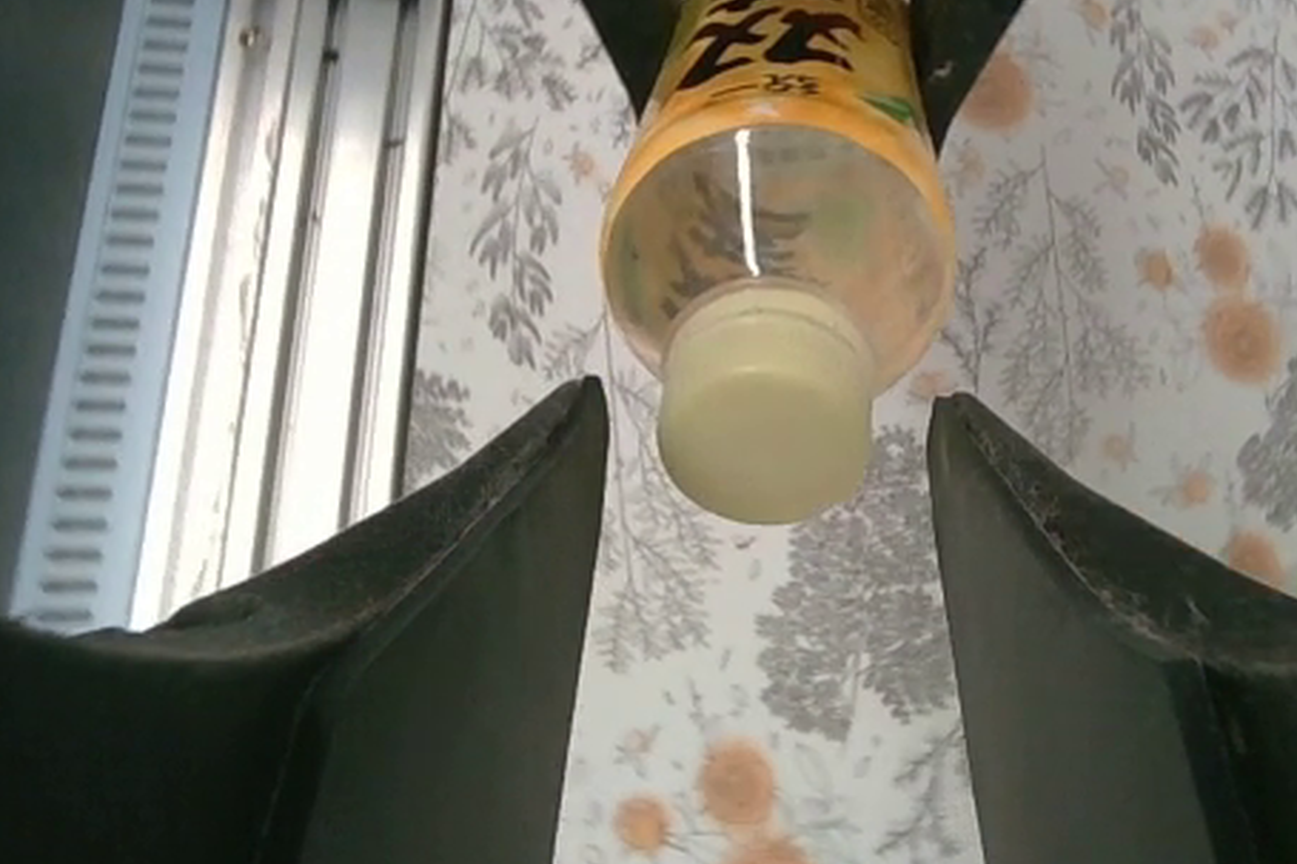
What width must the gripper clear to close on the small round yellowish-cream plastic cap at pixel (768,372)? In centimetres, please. Around 2.9 cm
